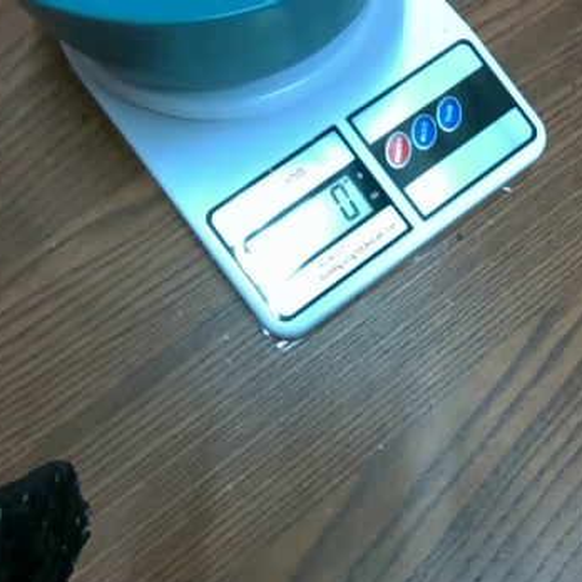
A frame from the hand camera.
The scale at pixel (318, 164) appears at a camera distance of 22.8 cm.
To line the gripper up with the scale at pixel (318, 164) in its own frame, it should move 1.4 cm left and 2.4 cm up.
